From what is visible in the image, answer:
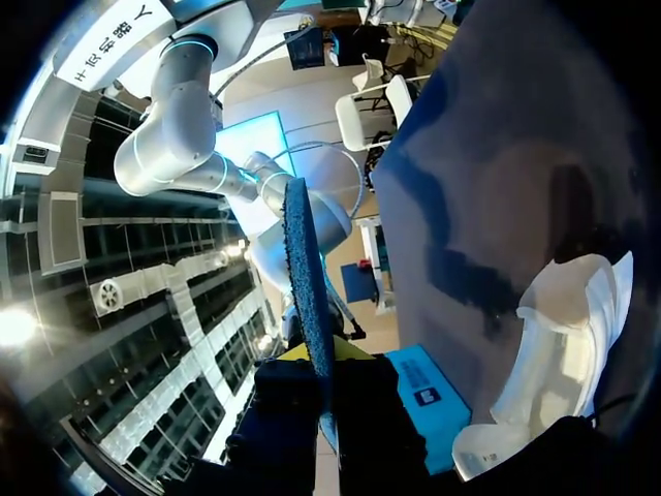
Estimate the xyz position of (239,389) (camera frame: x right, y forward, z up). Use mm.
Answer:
(-2575, 5033, -3918)

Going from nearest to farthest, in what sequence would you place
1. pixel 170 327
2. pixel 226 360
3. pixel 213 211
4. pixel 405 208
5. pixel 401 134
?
pixel 401 134 < pixel 405 208 < pixel 170 327 < pixel 226 360 < pixel 213 211

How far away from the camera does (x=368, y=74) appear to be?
3.996 feet

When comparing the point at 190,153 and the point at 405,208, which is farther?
the point at 405,208

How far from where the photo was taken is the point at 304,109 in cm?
182.8

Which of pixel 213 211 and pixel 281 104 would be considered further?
pixel 213 211

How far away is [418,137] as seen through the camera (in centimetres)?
38.6

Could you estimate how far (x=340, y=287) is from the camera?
2.330m

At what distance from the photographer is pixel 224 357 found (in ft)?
15.970

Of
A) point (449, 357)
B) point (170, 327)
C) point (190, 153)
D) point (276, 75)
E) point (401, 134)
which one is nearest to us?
point (190, 153)

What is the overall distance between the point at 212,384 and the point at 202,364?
2.119 ft

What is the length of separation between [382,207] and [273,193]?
1.699 feet

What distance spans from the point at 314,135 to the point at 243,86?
3.640 feet

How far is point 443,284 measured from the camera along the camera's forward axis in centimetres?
43.1

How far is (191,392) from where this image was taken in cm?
341.0

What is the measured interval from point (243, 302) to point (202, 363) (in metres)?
2.364

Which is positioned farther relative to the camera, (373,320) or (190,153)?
(373,320)

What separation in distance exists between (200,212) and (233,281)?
7.572ft

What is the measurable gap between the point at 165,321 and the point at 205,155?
4.948 m

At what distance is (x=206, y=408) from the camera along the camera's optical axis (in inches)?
141.40

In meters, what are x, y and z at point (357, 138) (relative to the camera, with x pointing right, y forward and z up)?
(0.198, 1.319, 0.767)

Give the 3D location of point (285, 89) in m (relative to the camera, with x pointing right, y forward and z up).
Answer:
(-0.448, 1.783, 1.711)

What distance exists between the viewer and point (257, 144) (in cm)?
144.6
